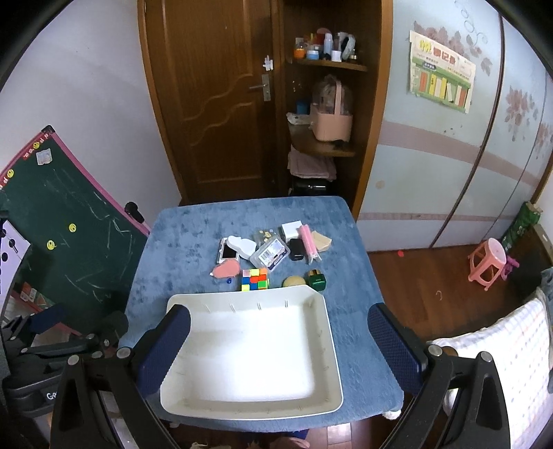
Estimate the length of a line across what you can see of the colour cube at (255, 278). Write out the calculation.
Actual size ≈ 5.8 cm
Endpoints: (241, 280), (268, 278)
Size in the image = √((268 - 241)² + (280 - 278)²) = 27 px
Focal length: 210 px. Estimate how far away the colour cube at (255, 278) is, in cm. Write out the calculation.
Distance = focal length · actual size / size in the image = 210 · 5.8 / 27 = 45.1 cm
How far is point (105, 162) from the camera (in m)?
0.74
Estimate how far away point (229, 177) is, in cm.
159.7
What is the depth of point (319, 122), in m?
0.86
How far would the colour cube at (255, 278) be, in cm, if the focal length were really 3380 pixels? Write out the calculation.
Distance = focal length · actual size / size in the image = 3380 · 5.8 / 27 = 726.1 cm
